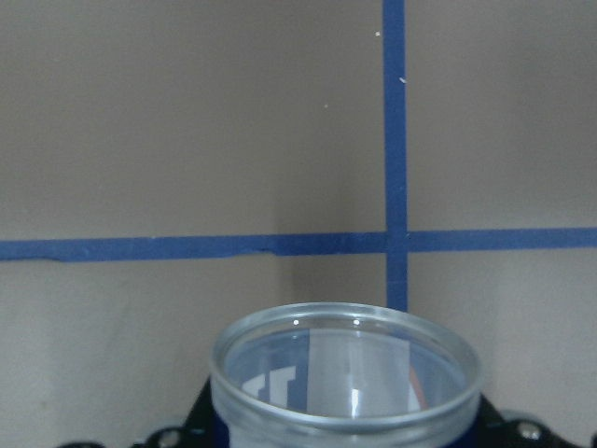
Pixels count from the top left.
- What's the 3D distance point (453, 70) to point (246, 218)?
a: 5.5cm
b: 11.6cm
- b
- What's the 3D distance point (308, 180) to point (523, 73)?
a: 36.9cm
b: 11.3cm
c: 20.4cm
- b
- What's the 3D distance point (461, 428) to point (99, 99)?
a: 36.4cm
b: 18.2cm
- b
